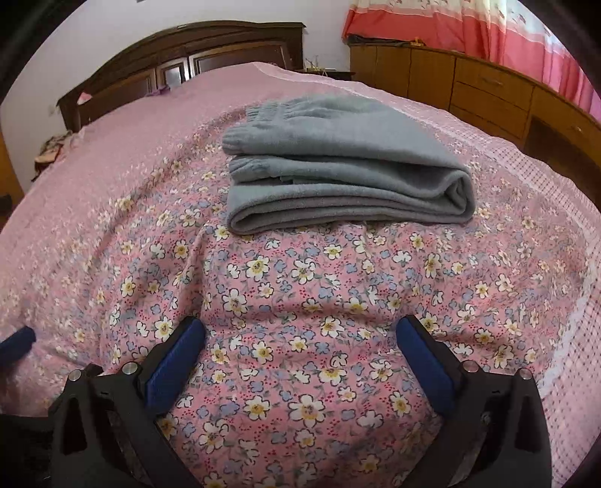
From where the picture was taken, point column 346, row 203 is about 127 millimetres away.
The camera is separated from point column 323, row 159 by 134 millimetres.
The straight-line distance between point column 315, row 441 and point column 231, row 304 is 70 millimetres.
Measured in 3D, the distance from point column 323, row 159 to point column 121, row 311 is 149 millimetres.
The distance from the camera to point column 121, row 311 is 96 millimetres.
